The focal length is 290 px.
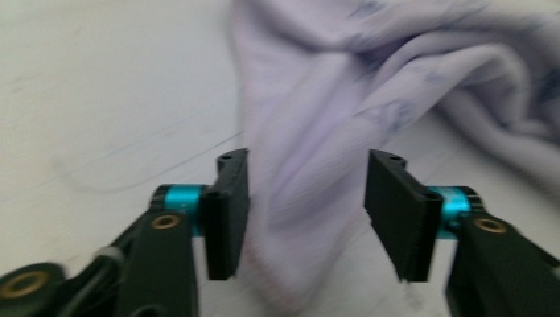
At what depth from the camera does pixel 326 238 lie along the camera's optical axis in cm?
12.9

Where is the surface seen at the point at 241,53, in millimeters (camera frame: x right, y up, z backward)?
(-27, 72, -197)

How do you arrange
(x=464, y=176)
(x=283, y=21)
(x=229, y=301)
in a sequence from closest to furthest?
(x=229, y=301) → (x=464, y=176) → (x=283, y=21)

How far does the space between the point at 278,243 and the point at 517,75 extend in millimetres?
155

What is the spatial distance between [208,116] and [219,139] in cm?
1.8

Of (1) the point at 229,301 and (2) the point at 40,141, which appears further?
(2) the point at 40,141

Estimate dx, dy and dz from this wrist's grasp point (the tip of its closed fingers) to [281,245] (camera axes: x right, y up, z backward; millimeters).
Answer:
(-9, -25, 6)

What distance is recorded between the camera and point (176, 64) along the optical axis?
18.8 cm

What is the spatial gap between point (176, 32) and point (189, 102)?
7.5 centimetres

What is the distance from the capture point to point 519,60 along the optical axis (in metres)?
0.15

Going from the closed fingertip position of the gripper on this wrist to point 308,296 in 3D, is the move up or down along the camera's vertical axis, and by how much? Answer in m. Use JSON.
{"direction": "down", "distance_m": 0.048}

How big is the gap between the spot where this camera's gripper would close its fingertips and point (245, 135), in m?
0.06

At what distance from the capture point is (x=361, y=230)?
131mm

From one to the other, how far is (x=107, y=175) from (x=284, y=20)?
0.15 metres

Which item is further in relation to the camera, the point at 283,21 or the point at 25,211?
the point at 283,21

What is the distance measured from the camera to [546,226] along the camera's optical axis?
145 mm

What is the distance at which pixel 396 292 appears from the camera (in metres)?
0.12

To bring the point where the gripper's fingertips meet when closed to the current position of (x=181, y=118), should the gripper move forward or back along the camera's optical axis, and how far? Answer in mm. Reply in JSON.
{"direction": "forward", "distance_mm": 48}

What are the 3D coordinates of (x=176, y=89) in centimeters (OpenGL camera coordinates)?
(-6.3, 4.2, -17.4)

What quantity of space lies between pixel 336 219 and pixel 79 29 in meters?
0.21

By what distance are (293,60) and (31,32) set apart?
0.18 meters

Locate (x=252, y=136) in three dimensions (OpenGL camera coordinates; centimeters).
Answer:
(-1.5, 1.2, -15.3)

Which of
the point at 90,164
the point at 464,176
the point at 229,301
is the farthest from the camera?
the point at 464,176

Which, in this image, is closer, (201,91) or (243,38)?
(201,91)

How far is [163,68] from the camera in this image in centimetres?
18.4

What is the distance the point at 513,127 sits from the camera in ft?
0.54

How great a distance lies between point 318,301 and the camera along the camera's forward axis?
0.11 m
